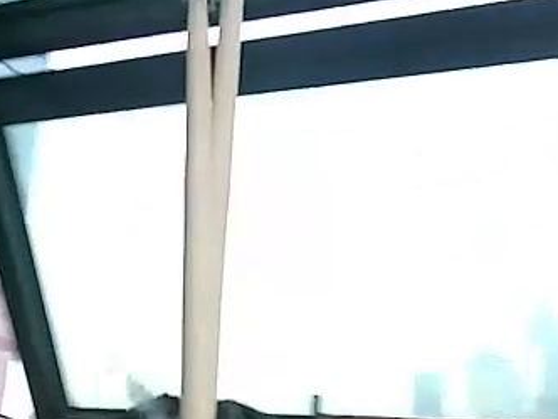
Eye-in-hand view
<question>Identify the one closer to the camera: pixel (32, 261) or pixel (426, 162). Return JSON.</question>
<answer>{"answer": "pixel (426, 162)"}</answer>
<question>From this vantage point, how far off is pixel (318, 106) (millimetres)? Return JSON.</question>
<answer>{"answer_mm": 839}</answer>
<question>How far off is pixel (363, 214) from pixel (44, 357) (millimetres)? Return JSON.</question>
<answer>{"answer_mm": 413}</answer>
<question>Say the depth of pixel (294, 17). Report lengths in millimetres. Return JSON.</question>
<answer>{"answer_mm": 837}</answer>
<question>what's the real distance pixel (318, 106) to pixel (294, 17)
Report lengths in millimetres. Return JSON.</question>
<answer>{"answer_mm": 98}</answer>
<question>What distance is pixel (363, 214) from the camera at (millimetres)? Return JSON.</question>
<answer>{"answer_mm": 800}</answer>
